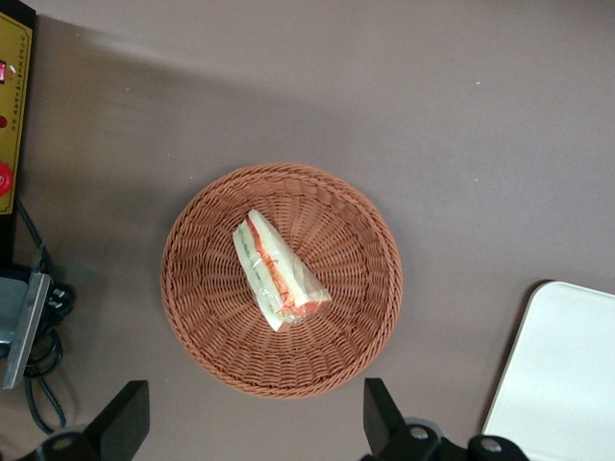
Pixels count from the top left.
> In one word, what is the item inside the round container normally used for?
Eating
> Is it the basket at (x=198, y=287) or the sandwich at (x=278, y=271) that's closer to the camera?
It's the sandwich.
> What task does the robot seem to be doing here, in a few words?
Moving a wrapped sandwich into or out of a basket
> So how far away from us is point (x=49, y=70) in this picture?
I'd estimate 474 millimeters.
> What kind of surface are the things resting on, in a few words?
A plain grey, flat surface
